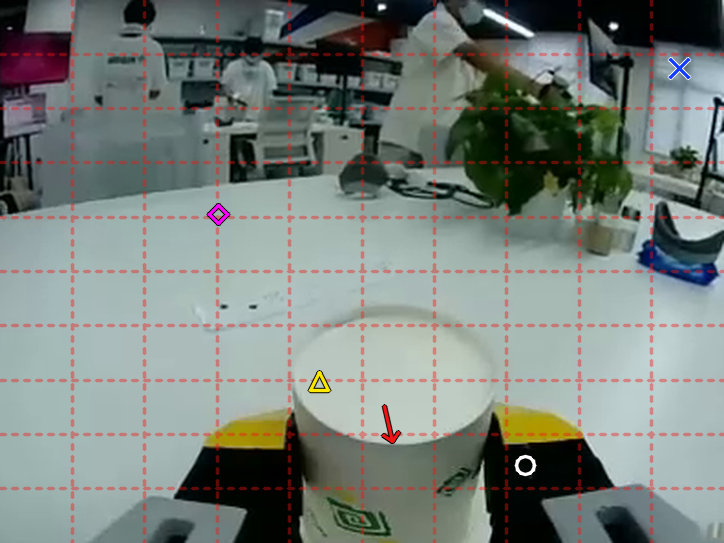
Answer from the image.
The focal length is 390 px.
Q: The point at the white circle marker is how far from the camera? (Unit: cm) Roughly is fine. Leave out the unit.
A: 7
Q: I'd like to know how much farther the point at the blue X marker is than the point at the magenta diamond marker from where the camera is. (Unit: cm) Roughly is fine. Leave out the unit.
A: 268
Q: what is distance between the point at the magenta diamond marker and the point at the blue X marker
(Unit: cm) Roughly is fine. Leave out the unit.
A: 595
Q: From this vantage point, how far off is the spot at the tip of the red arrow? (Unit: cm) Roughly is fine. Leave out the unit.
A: 8
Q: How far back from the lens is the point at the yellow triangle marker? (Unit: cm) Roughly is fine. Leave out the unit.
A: 9
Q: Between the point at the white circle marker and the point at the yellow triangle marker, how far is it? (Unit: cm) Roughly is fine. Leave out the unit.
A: 5
